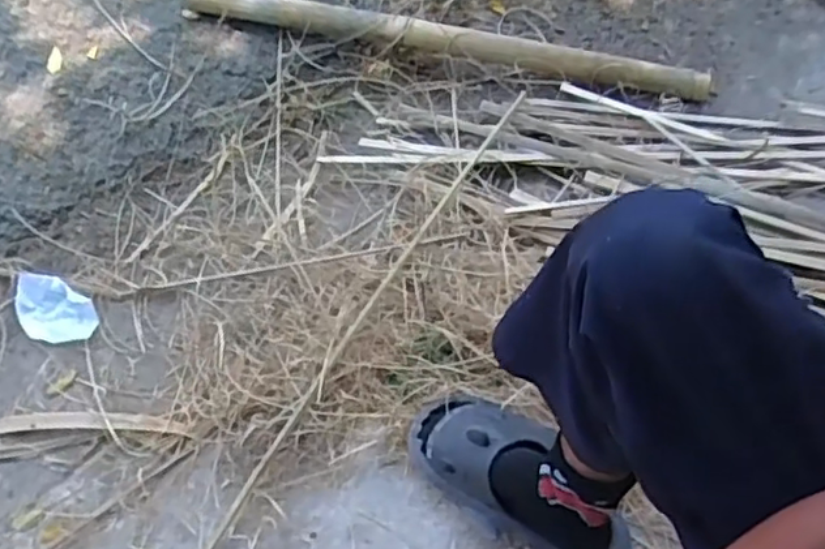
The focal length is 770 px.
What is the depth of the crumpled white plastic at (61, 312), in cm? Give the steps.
Edges: (14, 307), (95, 307)
Physical size ~ 11.6 cm
Size in the image = 95 - 14 = 81 px
Distance from the camera = focal length * physical size / size in the image = 770 * 11.6 / 81 = 110.3 cm
